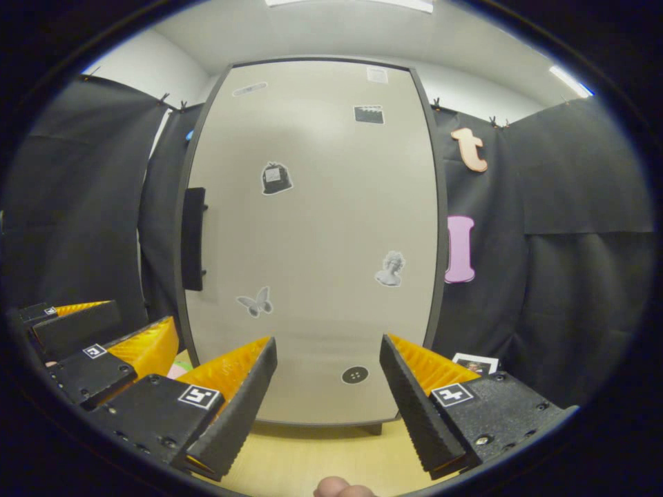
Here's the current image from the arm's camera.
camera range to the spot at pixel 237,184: 23 centimeters
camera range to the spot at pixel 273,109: 23 centimeters
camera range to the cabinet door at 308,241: 24 centimeters
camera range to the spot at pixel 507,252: 78 centimeters
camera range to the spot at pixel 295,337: 24 centimeters
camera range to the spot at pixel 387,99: 26 centimeters
